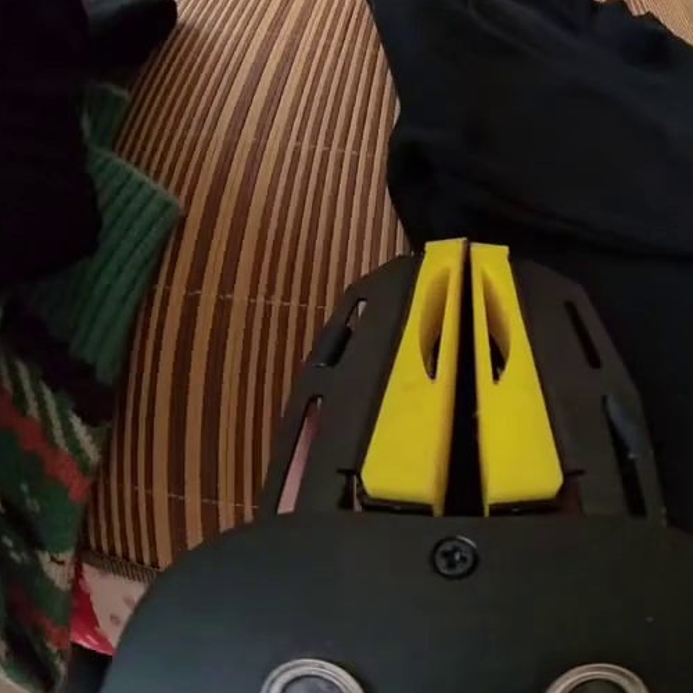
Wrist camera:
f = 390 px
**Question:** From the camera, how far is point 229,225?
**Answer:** 0.252 meters

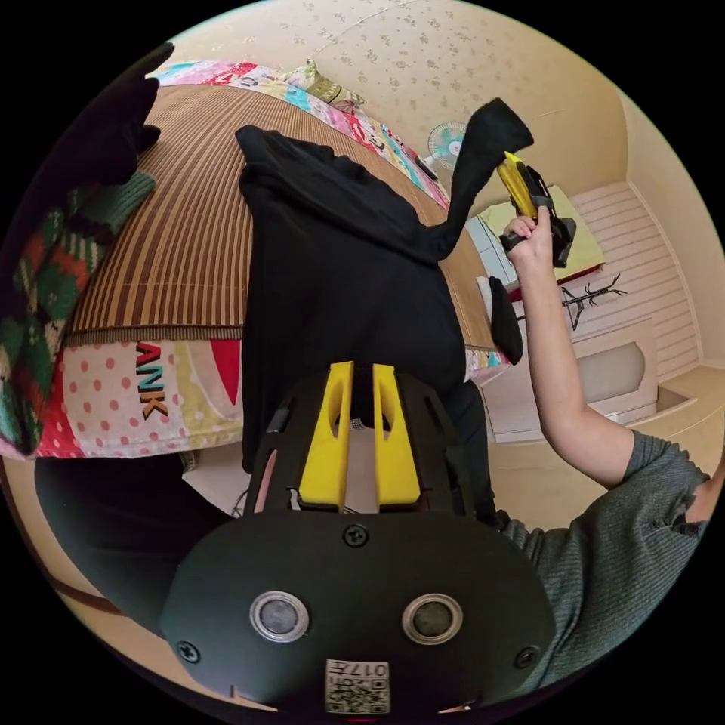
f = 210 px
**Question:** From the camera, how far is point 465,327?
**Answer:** 0.683 meters

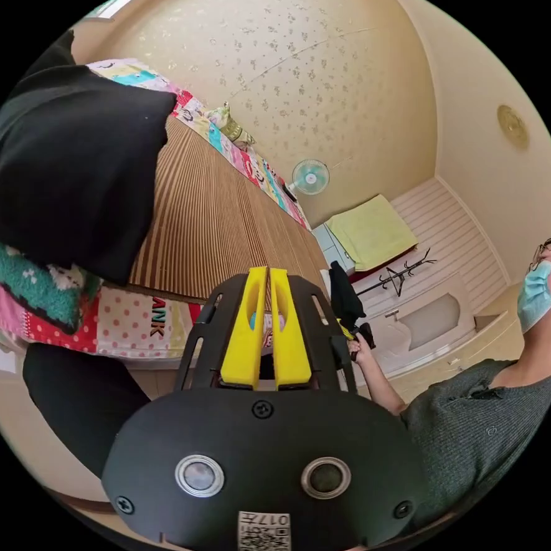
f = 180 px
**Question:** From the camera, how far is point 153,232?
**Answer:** 0.360 meters

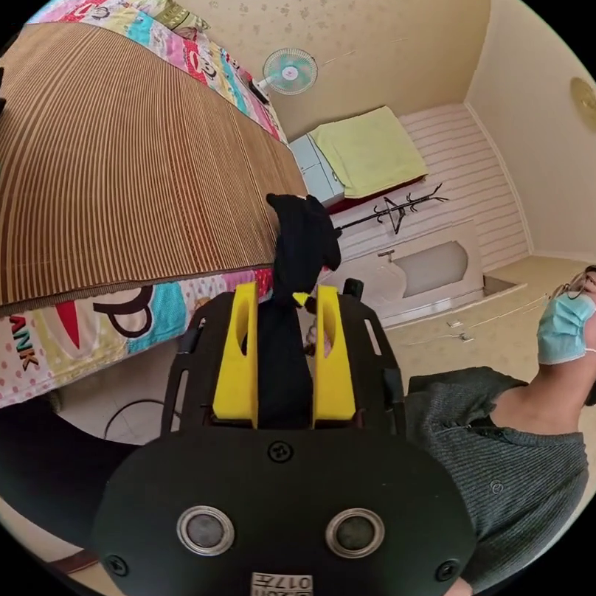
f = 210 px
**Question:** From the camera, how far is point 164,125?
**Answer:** 0.405 meters

